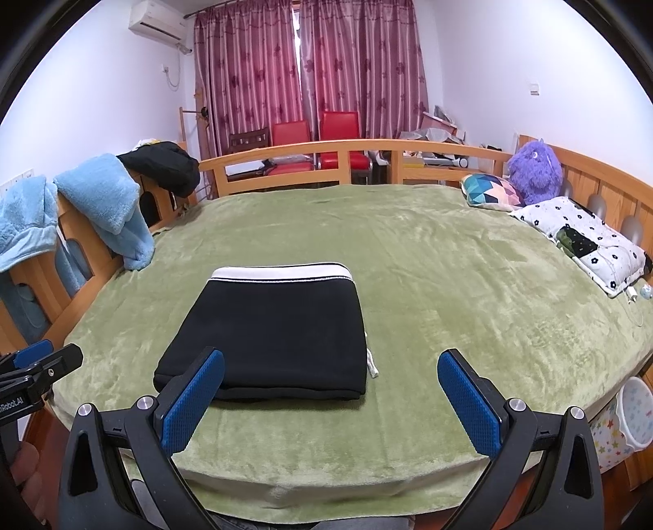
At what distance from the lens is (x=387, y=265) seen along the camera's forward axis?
2.017 ft

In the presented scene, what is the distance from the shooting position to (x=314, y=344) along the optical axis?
35.4cm

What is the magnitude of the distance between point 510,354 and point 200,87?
3.132 metres

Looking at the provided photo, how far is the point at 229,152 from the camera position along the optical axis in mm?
2211

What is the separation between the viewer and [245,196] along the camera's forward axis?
1.187 meters

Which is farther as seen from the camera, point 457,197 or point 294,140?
point 294,140

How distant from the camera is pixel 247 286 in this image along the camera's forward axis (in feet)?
1.501

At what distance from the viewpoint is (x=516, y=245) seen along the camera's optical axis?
675mm

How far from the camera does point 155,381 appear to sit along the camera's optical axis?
28.4 cm

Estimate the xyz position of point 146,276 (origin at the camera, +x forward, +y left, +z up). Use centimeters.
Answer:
(65.4, 60.1, 0.4)

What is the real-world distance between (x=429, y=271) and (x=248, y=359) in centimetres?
45.8

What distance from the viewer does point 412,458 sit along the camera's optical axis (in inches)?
9.62

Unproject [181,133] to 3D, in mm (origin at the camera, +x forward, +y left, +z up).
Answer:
(1734, 1394, 1327)

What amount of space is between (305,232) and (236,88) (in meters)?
2.225

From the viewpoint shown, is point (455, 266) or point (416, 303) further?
point (455, 266)

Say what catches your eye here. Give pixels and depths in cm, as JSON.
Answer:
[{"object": "purple plush toy", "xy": [535, 166], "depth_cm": 87.1}]

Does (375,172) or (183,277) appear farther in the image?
(375,172)

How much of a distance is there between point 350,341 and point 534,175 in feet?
4.219
